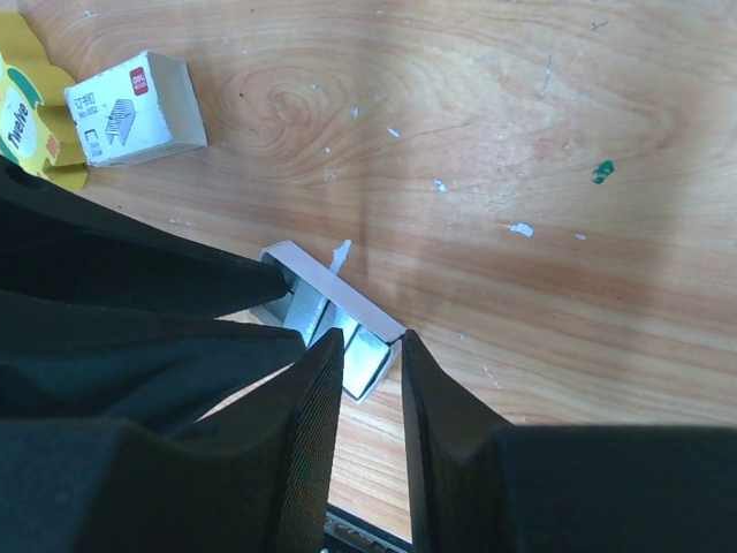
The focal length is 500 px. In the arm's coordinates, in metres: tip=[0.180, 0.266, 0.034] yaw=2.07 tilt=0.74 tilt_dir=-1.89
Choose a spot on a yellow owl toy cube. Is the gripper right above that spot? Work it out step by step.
Yellow owl toy cube: at (10, 89)
Going straight down, the gripper lands at: (387, 328)
Offset right in the picture ≈ -0.181 m
Offset up in the picture ≈ 0.070 m
Picture right, in the arm's axes = (cos(yaw), sin(yaw)) = (cos(2.07), sin(2.07)) = (-0.479, 0.878)
Picture up, in the arm's axes = (-sin(yaw), cos(yaw)) = (-0.878, -0.479)
Move = offset right × picture right + offset up × picture up = -0.181 × (-0.479, 0.878) + 0.070 × (-0.878, -0.479) = (0.025, -0.192) m
Target = tip + move = (0.180, 0.266) + (0.025, -0.192) = (0.205, 0.074) m
Distance to move = √(0.025² + (-0.192)²) = 0.194 m
Lined up (within 0.02 m)? 0.194 ≥ 0.02, so no
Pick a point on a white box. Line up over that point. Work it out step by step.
White box: at (133, 106)
Going straight down, the gripper lands at: (387, 328)
Offset right in the picture ≈ -0.102 m
Offset up in the picture ≈ 0.064 m
Picture right, in the arm's axes = (cos(yaw), sin(yaw)) = (cos(2.07), sin(2.07)) = (-0.479, 0.878)
Picture up, in the arm's axes = (-sin(yaw), cos(yaw)) = (-0.878, -0.479)
Move = offset right × picture right + offset up × picture up = -0.102 × (-0.479, 0.878) + 0.064 × (-0.878, -0.479) = (-0.007, -0.120) m
Target = tip + move = (0.180, 0.266) + (-0.007, -0.120) = (0.173, 0.146) m
Distance to move = √((-0.007)² + (-0.120)²) = 0.120 m
Lined up already (within 0.02 m)? 0.120 ≥ 0.02, so no
